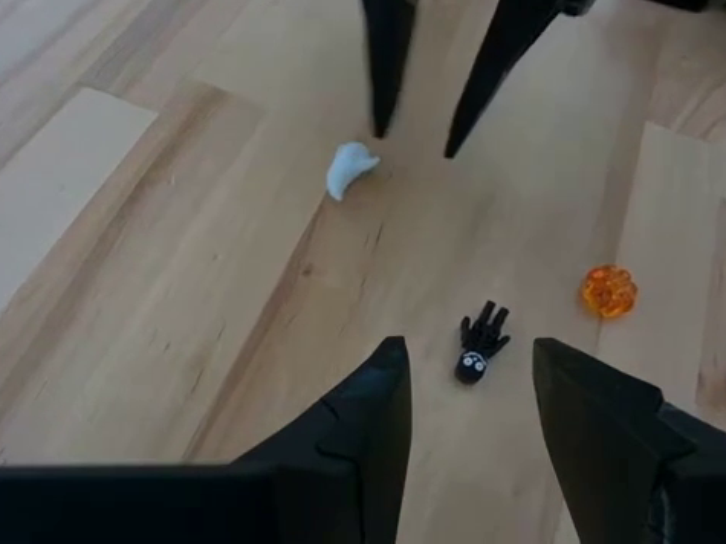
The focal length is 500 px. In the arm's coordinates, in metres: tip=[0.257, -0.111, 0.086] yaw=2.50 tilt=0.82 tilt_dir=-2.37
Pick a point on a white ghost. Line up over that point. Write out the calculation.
White ghost: at (352, 162)
Where the gripper would land: (423, 429)
Gap right in the image ≈ -0.035 m
Gap up in the image ≈ 0.121 m
Image right, in the arm's axes = (cos(yaw), sin(yaw)) = (cos(2.50), sin(2.50)) = (-0.801, 0.598)
Image up, in the arm's axes = (-sin(yaw), cos(yaw)) = (-0.598, -0.801)
Move = gap right × image right + gap up × image up = -0.035 × (-0.801, 0.598) + 0.121 × (-0.598, -0.801) = (-0.044, -0.118) m
Target = tip + move = (0.257, -0.111) + (-0.044, -0.118) = (0.213, -0.229) m
Distance to move = √((-0.044)² + (-0.118)²) = 0.126 m
Lined up before moving (within 0.02 m)? 0.126 ≥ 0.02, so no
